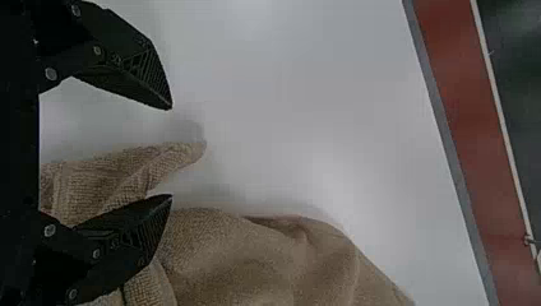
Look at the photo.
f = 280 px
the point at x=438, y=281 range from camera = 41.9 cm
closer to viewer the point at x=434, y=230 vs the point at x=428, y=41 = the point at x=434, y=230
farther from lens, the point at x=327, y=26 or the point at x=428, y=196 = the point at x=428, y=196
the point at x=291, y=179/the point at x=359, y=40 farther from lens = the point at x=359, y=40
true distance the point at x=428, y=196 to the point at x=428, y=41 = 190.0 cm
the point at x=359, y=40 ↔ the point at x=434, y=230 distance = 30.3 cm
Distance (the point at x=291, y=179, the point at x=438, y=281) = 31.6 cm
